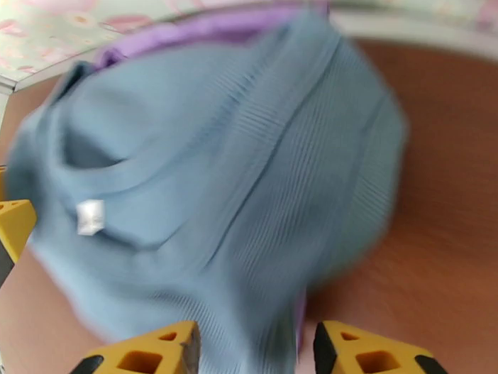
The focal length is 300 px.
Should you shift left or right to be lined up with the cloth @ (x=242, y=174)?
Left.
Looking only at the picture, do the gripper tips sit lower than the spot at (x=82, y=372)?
No.
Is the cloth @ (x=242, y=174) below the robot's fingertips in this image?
No.
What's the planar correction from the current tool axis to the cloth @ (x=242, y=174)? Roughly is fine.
1 centimetre left and 4 centimetres up.
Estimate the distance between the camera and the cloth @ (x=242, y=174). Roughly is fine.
Around 11 centimetres.
